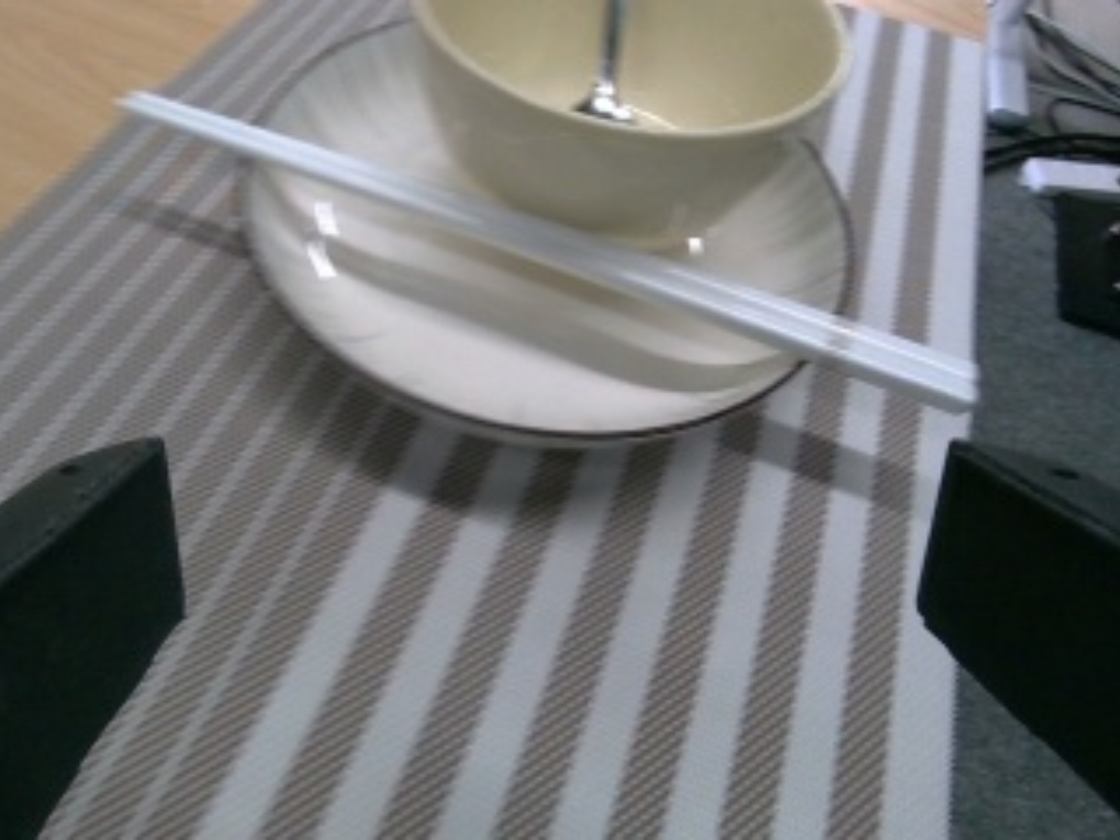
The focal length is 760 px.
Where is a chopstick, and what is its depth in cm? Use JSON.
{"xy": [796, 327], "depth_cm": 19.7}
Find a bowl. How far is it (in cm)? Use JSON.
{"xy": [733, 64], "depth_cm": 23.4}
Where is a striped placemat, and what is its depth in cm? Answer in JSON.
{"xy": [512, 642], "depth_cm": 18.3}
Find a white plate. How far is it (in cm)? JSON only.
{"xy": [523, 355], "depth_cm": 22.2}
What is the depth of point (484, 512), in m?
0.20
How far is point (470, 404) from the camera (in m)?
0.20
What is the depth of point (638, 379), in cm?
21.9
